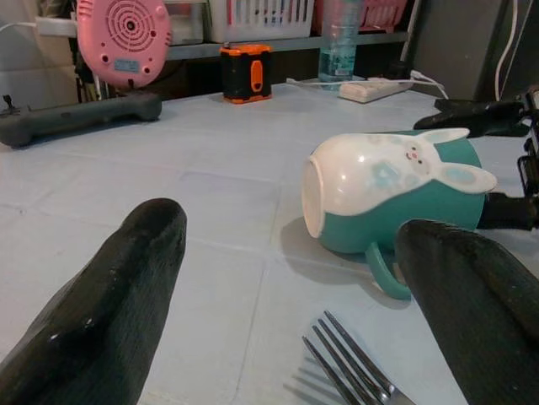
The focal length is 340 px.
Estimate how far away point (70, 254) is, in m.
0.236
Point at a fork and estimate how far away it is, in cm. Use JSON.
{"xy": [371, 386], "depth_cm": 15.1}
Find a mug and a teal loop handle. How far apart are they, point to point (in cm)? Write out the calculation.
Mug: pixel (367, 183), depth ≈ 19.5 cm
Teal loop handle: pixel (382, 273), depth ≈ 19.8 cm
Gap across the image ≈ 5.4 cm
Depth gap = 19.8 − 19.5 = 0.3 cm
Straight-line distance = √(gap across the image² + depth gap²) = √(5.4² + 0.3²) = 5.4 cm
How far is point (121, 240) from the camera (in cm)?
7.2
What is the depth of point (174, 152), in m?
0.395
